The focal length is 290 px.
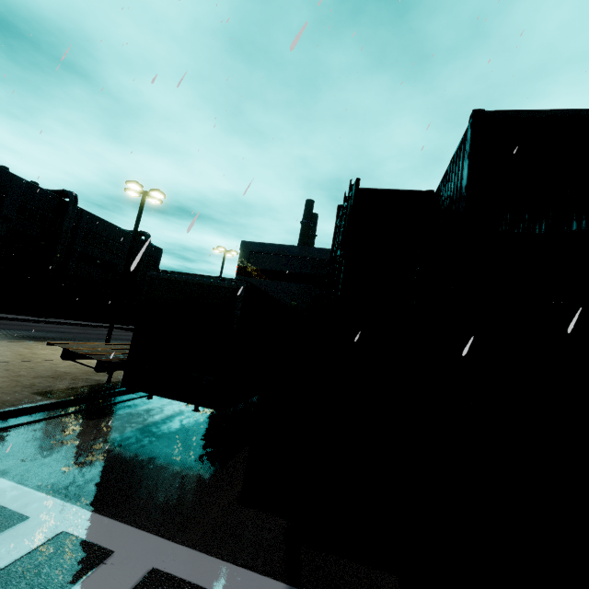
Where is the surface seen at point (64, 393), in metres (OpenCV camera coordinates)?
(-6.83, 2.94, 8.76)

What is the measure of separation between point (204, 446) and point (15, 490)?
355 centimetres

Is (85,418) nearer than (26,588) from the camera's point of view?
No

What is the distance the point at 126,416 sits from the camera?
8.48 m

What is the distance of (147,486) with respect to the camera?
524 cm

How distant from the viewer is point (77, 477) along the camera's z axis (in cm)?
516

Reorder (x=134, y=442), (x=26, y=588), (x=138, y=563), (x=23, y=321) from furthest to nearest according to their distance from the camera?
(x=23, y=321), (x=134, y=442), (x=138, y=563), (x=26, y=588)

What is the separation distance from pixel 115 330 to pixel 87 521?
3952cm

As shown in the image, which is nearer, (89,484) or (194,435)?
(89,484)

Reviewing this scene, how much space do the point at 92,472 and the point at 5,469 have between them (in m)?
1.31

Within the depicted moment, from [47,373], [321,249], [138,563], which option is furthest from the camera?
[321,249]

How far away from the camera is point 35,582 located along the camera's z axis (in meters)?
3.14

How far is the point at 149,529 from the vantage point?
13.7ft

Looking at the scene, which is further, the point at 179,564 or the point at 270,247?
the point at 270,247

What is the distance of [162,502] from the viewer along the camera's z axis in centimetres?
485

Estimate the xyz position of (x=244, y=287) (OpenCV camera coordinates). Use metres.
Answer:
(-1.13, -0.16, 6.63)

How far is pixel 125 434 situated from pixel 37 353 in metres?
10.3

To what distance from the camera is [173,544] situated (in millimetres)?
3982

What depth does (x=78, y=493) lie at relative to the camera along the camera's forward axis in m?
4.73

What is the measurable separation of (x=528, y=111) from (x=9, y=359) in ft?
59.8

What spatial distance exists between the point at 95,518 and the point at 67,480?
4.22ft

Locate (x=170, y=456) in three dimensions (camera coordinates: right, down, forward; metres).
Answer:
(-2.74, 3.58, 6.52)

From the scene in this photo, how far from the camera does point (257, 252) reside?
27766mm
